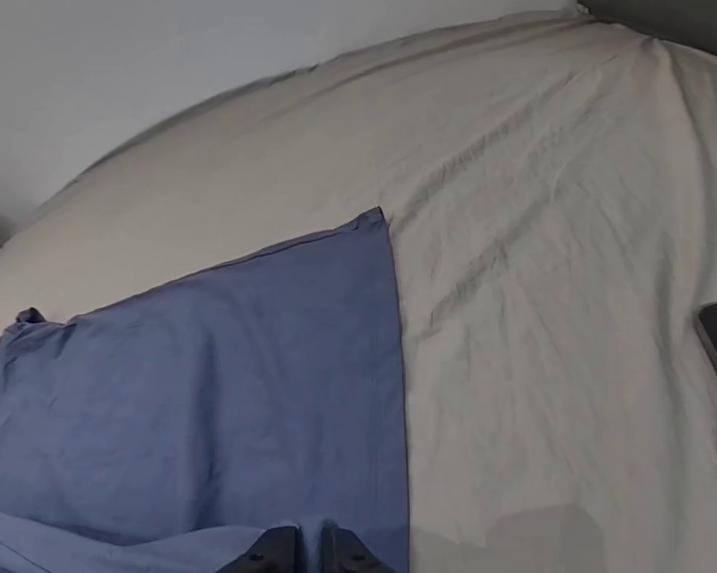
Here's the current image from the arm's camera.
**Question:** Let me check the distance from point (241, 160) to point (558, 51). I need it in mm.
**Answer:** About 598 mm

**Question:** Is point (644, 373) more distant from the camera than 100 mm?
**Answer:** Yes

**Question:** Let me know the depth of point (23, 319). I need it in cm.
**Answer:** About 46.9 cm

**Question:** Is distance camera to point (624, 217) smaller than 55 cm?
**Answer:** Yes

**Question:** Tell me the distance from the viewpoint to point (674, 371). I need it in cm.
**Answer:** About 20.0 cm

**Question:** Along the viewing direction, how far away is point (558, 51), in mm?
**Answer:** About 665 mm

